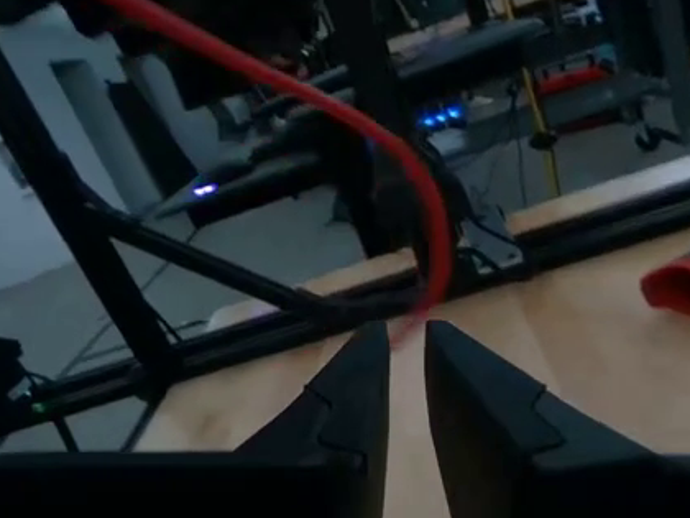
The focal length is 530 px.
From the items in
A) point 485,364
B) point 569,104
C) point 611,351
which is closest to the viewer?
point 485,364

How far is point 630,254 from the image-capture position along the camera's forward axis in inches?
20.80

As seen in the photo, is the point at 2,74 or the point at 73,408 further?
the point at 73,408

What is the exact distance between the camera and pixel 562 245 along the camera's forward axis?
0.56 meters

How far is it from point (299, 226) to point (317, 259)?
731 mm

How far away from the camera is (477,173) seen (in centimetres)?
268.0

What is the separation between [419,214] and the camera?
537 mm

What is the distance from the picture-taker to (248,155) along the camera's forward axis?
1.06 m

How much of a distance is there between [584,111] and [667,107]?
48.9 cm

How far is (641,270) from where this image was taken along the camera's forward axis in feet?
1.63

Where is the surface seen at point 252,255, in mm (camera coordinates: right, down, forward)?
(-615, -22, 3577)

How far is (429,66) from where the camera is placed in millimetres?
901

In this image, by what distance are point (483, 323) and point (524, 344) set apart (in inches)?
2.29

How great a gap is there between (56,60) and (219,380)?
18.192 ft

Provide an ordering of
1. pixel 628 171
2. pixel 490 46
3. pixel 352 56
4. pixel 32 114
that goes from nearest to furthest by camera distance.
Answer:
pixel 352 56
pixel 32 114
pixel 490 46
pixel 628 171

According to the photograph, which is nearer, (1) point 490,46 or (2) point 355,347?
(2) point 355,347

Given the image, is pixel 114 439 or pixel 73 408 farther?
pixel 73 408

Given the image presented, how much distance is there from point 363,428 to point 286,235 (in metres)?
3.64

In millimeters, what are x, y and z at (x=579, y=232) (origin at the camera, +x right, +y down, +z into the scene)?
(258, -29, 581)

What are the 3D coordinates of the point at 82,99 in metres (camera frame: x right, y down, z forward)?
(-2.590, -1.577, 5.274)

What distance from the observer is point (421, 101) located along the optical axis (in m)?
0.91

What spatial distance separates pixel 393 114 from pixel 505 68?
47.5 centimetres

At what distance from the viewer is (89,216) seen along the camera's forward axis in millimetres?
575
